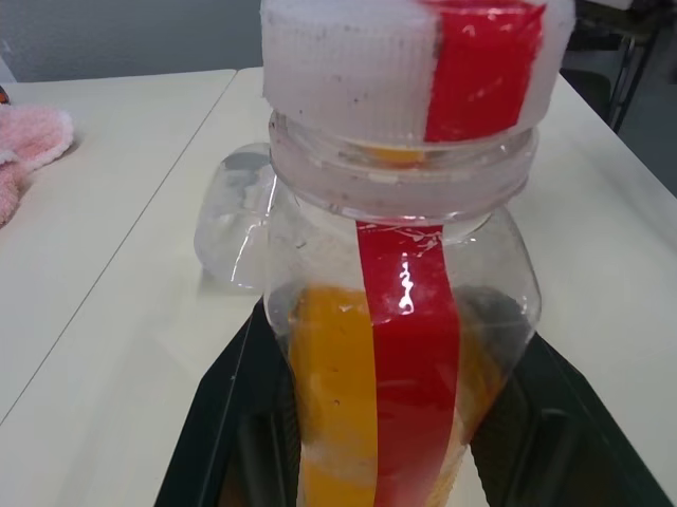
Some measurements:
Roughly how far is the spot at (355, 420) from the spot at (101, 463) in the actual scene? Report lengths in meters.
Just about 0.192 meters.
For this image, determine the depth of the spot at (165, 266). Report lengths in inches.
The spot at (165, 266) sits about 11.6 inches away.
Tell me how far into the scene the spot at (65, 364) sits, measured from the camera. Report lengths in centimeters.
Close to 24.0 centimeters.
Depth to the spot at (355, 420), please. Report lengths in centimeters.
About 6.3 centimeters from the camera.
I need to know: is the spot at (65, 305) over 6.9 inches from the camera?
yes
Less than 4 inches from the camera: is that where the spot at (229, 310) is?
no
